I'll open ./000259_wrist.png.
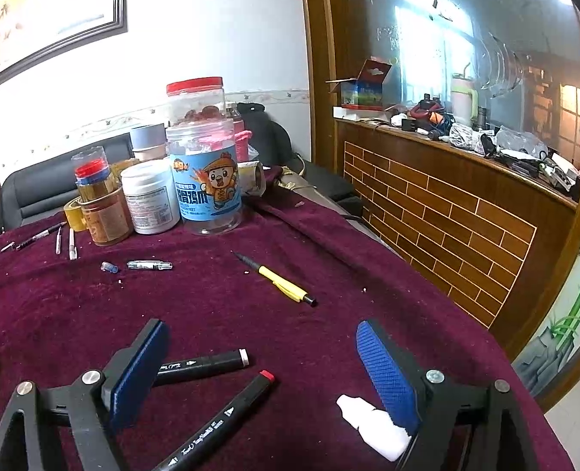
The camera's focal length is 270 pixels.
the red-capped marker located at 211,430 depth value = 13 cm.
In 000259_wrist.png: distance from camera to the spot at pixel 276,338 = 22 cm.
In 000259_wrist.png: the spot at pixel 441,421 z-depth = 5 cm.
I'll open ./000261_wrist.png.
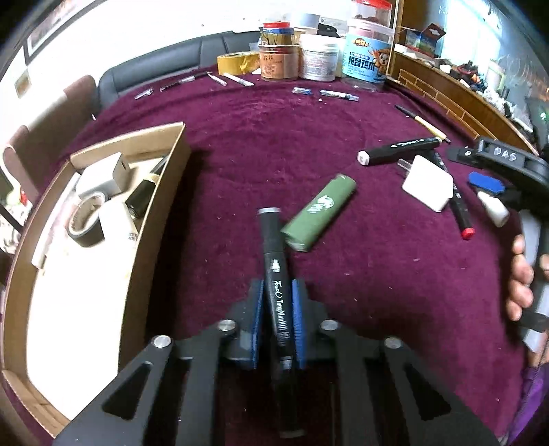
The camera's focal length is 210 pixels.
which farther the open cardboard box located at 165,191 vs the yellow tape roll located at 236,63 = The yellow tape roll.
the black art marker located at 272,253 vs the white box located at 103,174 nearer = The black art marker.
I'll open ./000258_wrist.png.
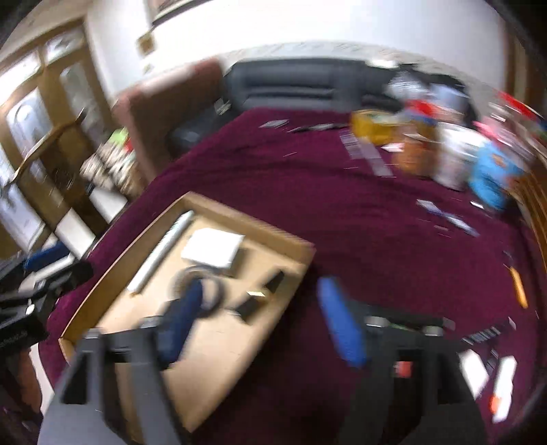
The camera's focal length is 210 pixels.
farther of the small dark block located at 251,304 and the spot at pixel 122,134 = The spot at pixel 122,134.
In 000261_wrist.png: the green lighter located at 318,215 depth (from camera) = 15 cm.
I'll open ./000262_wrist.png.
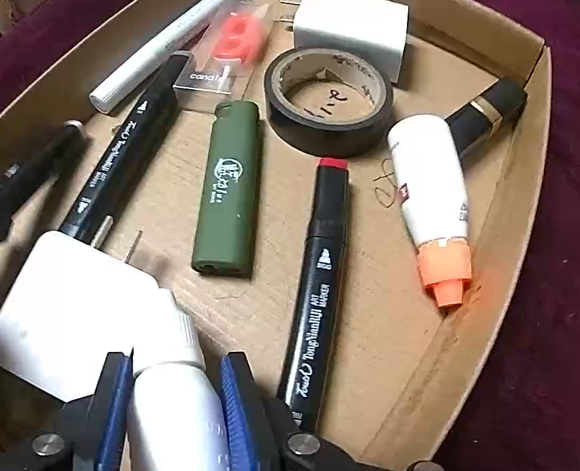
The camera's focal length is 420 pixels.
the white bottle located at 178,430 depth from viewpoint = 9 cm.
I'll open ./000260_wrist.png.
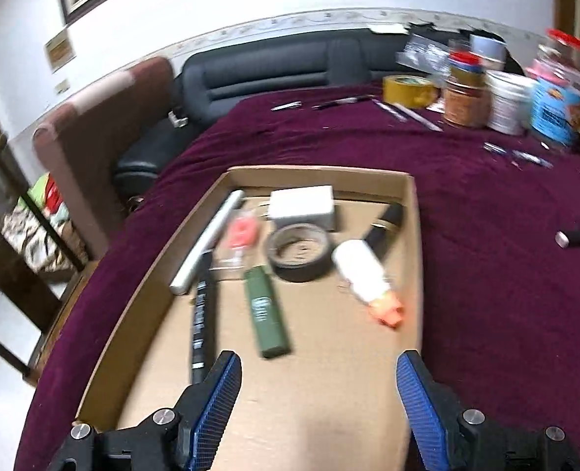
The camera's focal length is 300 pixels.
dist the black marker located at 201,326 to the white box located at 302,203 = 14 cm.
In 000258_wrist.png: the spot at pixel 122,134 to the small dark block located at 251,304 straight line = 223 cm.
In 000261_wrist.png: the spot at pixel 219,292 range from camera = 12 cm.
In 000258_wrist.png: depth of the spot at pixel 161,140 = 116 cm.
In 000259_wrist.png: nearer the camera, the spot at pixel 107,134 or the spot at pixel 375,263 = The spot at pixel 375,263.
